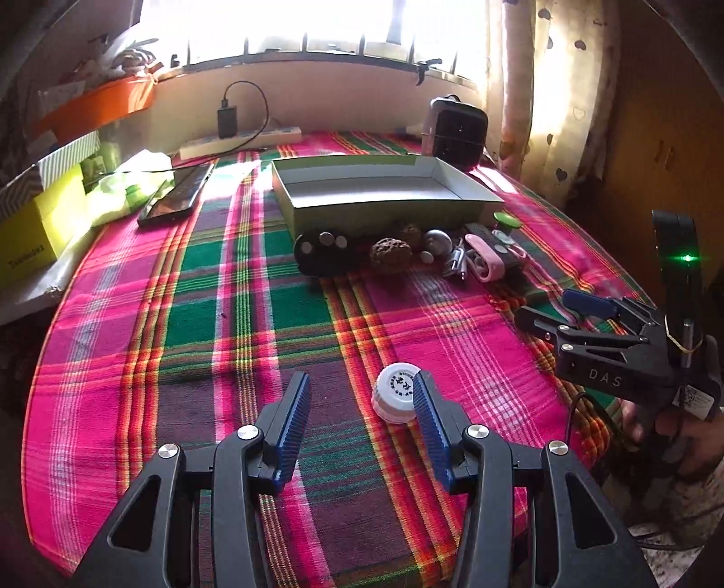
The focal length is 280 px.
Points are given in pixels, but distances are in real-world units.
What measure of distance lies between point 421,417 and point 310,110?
70.4 centimetres

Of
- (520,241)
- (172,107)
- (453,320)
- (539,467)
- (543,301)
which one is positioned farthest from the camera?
(172,107)

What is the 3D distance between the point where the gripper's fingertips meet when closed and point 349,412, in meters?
0.02

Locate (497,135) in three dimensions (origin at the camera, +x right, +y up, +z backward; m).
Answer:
(0.338, 0.432, -0.540)

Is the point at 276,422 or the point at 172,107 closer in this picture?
the point at 276,422

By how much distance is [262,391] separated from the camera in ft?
0.45

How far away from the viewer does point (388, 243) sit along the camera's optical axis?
0.20 metres

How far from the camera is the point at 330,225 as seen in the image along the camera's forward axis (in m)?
0.22

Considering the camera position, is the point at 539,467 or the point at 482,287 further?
the point at 482,287

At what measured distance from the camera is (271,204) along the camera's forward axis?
28.0cm

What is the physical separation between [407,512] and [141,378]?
0.537 feet

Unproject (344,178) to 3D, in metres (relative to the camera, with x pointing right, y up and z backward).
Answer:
(-0.024, 0.171, -0.341)

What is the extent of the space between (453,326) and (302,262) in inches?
4.52

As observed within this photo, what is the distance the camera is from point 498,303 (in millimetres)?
206

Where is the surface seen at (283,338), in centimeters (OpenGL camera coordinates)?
(-4.8, -1.8, -16.3)

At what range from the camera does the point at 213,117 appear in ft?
1.53

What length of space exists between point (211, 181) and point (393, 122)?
0.53 metres

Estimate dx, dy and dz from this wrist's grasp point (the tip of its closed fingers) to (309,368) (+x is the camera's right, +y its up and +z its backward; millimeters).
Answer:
(-29, 1, -20)

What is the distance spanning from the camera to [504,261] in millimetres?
214

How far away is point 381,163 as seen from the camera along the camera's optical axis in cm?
34.4

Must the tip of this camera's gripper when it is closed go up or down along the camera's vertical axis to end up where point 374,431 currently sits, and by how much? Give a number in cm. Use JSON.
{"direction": "down", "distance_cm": 2.7}

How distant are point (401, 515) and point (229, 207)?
31.5cm

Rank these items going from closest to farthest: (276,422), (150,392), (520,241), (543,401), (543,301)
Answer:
(276,422), (150,392), (543,401), (543,301), (520,241)

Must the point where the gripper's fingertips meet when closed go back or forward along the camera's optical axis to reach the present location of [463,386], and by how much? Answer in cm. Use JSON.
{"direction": "forward", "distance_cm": 2.1}

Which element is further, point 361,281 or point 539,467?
point 361,281

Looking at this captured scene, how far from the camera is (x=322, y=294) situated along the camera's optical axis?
193 mm

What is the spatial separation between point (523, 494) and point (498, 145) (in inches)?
28.10
